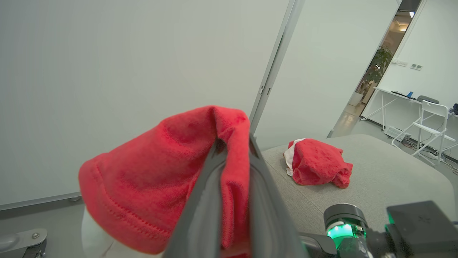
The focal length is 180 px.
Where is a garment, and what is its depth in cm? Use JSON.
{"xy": [318, 167], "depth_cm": 44.0}
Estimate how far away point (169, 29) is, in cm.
46.8
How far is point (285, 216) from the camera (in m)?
0.06
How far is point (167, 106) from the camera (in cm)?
57.2
